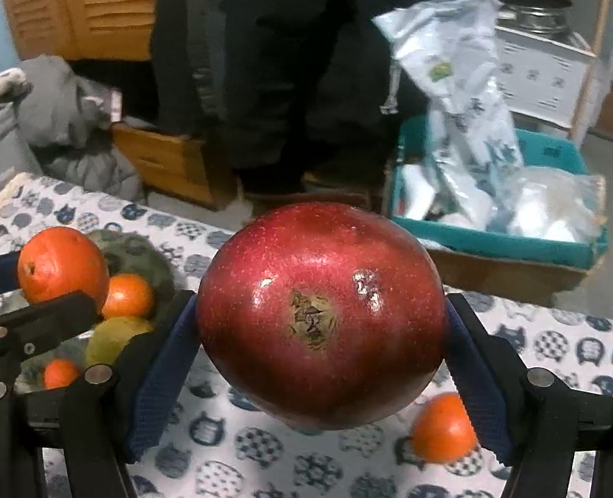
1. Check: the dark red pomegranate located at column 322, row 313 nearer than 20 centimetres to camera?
yes
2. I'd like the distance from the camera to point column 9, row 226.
about 49.1 centimetres
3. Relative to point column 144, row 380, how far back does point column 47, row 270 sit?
about 5.4 centimetres
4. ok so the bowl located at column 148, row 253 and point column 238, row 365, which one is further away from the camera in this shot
the bowl located at column 148, row 253
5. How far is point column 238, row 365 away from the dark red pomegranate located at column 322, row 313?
about 2.7 centimetres
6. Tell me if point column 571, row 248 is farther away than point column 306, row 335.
yes
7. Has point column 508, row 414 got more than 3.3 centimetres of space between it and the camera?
yes
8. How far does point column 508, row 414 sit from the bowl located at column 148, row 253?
about 46.0 centimetres
